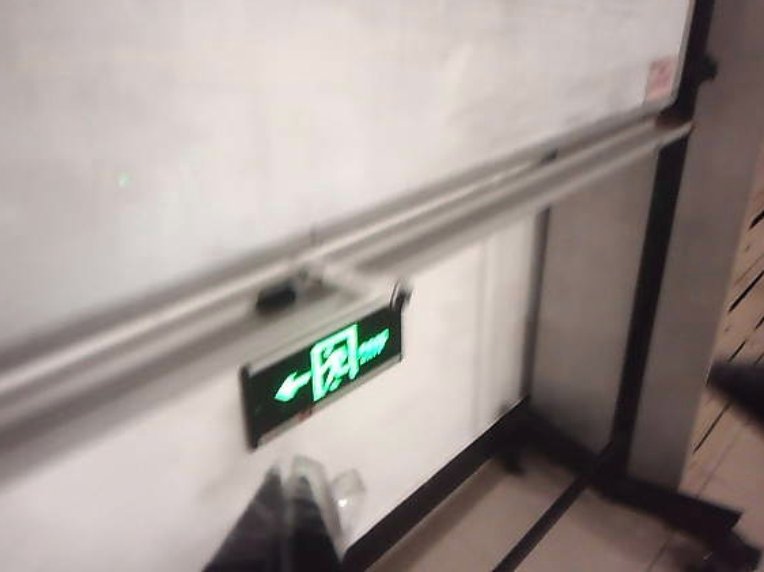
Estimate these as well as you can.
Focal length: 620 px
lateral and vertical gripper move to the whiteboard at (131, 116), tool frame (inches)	left: 5.1 and down: 1.5
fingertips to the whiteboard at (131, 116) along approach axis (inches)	12.7
